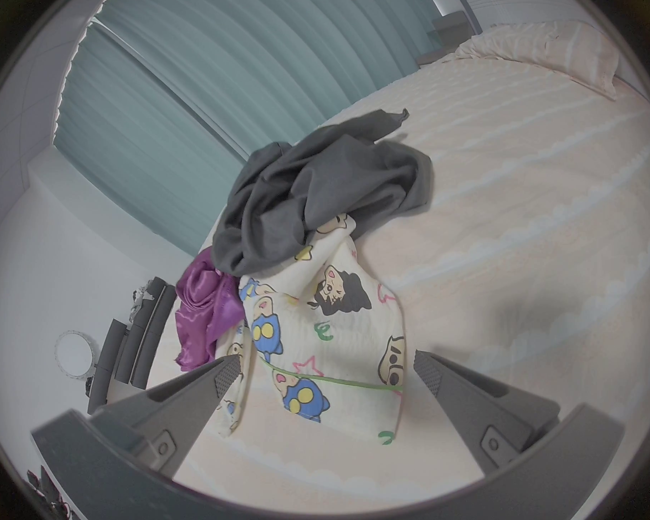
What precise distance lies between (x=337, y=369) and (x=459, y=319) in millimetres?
95

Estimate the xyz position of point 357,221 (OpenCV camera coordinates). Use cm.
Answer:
(3.3, -3.9, 18.3)

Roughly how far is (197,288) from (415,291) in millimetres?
247

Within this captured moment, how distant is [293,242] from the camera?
170 millimetres

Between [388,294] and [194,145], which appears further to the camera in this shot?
[194,145]

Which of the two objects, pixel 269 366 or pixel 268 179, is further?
pixel 268 179

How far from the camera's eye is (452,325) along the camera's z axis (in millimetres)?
101

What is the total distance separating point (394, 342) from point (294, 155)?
0.23m

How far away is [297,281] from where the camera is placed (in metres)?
0.16

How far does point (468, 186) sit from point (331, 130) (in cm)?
19.1

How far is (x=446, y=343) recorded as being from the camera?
9.8 centimetres

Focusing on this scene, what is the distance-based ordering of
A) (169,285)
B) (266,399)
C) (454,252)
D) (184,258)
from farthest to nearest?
(184,258)
(169,285)
(266,399)
(454,252)

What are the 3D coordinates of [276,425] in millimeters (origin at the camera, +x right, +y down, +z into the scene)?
(-44, 151, 128)

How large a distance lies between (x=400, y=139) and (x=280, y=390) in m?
0.39

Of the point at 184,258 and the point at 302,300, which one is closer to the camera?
the point at 302,300

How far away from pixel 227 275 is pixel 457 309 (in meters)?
0.23

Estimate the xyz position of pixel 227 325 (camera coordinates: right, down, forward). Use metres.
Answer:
(-0.116, 0.077, 0.195)

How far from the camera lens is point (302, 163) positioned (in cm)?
21.3

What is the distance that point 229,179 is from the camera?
4.536ft

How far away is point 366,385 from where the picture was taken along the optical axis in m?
0.11

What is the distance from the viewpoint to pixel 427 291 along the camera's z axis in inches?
4.89

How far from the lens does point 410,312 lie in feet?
0.41

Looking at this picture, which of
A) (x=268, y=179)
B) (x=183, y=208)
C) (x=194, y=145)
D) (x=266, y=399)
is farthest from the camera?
(x=183, y=208)
